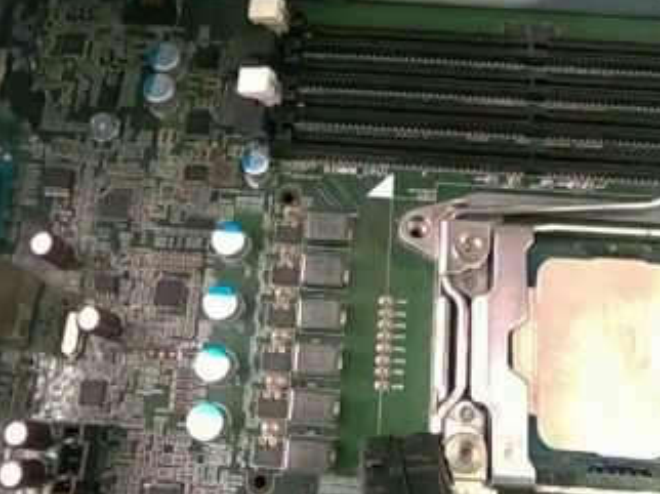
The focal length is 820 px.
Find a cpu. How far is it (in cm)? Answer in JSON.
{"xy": [617, 355], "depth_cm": 18.1}
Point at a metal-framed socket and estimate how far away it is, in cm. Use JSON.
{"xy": [624, 238], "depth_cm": 19.4}
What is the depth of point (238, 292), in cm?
19.3
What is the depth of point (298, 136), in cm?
20.6
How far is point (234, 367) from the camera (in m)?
0.185
